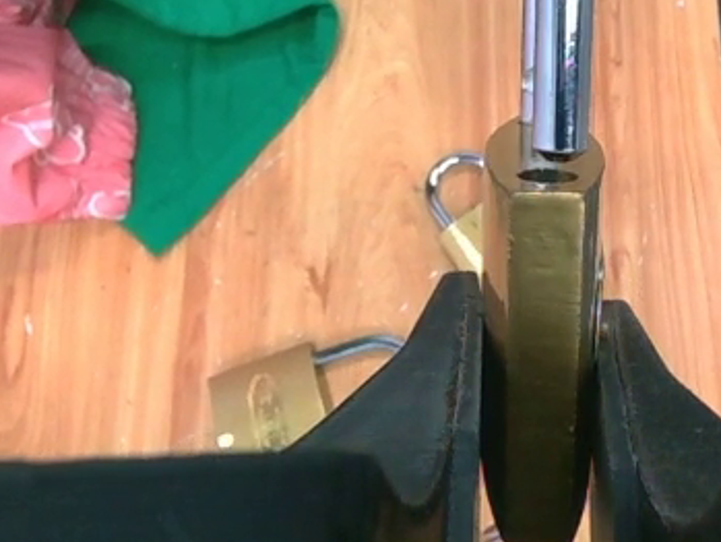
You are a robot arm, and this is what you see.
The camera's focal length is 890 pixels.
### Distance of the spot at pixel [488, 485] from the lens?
Approx. 7 centimeters

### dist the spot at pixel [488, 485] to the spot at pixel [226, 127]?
Approx. 42 centimeters

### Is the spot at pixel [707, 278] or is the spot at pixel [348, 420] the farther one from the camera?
The spot at pixel [707, 278]

